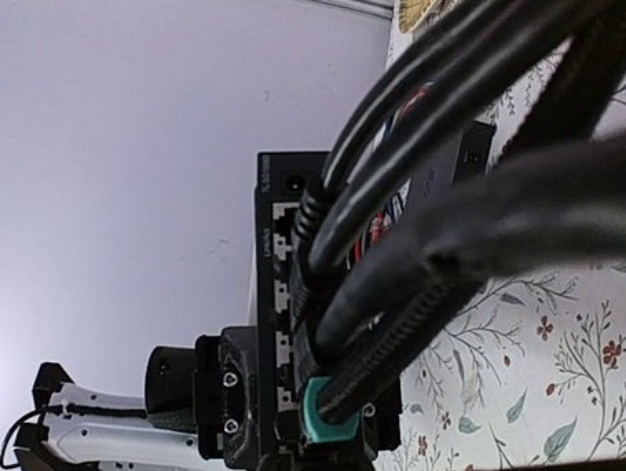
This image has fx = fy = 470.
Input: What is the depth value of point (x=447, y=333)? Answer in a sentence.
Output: Point (x=447, y=333) lies at roughly 37.1 cm from the camera.
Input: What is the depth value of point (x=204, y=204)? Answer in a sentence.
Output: Point (x=204, y=204) lies at roughly 73.7 cm from the camera.
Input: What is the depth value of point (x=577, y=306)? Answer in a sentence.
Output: Point (x=577, y=306) lies at roughly 22.2 cm from the camera.
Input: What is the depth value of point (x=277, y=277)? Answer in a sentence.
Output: Point (x=277, y=277) lies at roughly 12.3 cm from the camera.
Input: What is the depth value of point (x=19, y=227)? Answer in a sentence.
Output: Point (x=19, y=227) lies at roughly 68.8 cm from the camera.
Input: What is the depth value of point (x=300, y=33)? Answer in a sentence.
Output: Point (x=300, y=33) lies at roughly 74.2 cm from the camera.
